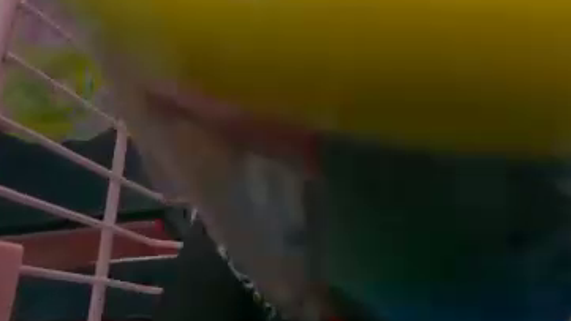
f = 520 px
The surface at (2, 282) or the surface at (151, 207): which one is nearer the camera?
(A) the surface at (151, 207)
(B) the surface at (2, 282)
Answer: B
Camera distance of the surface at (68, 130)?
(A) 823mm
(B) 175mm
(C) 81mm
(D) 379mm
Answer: D
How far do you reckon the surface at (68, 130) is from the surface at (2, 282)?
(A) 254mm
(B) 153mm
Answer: A
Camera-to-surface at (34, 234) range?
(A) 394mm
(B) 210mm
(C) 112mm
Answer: A
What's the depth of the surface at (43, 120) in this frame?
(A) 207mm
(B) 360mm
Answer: B
